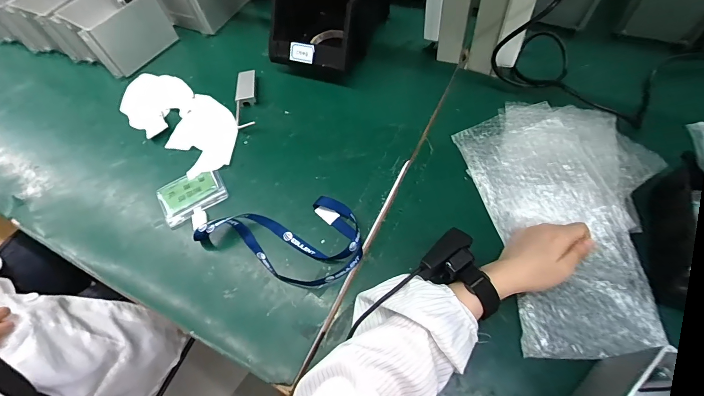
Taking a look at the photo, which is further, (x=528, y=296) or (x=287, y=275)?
(x=287, y=275)

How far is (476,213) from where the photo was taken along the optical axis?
0.477 meters

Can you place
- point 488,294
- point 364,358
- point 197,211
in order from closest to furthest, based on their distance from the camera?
1. point 364,358
2. point 488,294
3. point 197,211

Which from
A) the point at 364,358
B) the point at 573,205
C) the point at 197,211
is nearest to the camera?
the point at 364,358

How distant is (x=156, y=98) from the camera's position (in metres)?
0.641

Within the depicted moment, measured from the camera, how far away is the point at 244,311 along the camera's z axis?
0.443m

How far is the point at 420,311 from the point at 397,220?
0.157 m

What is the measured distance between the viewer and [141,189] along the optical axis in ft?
1.825

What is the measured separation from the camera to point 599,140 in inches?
19.98

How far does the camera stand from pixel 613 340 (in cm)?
38.5

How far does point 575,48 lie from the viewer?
821 mm

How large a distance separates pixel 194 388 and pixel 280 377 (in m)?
0.841

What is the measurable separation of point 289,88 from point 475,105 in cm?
33.5

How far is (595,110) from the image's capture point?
1.766 ft

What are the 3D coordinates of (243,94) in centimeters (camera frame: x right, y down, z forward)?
(-19.6, -18.6, 62.3)

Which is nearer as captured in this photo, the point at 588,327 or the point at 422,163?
the point at 588,327

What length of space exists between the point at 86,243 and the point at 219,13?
0.544m

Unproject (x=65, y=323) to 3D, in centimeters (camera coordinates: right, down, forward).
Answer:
(-50.5, 22.1, 60.9)

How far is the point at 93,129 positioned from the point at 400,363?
0.661 metres

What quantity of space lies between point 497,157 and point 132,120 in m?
0.633

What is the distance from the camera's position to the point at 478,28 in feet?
1.808

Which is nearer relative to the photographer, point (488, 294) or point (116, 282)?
point (488, 294)

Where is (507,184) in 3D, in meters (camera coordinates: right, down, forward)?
(0.216, -0.019, 0.479)
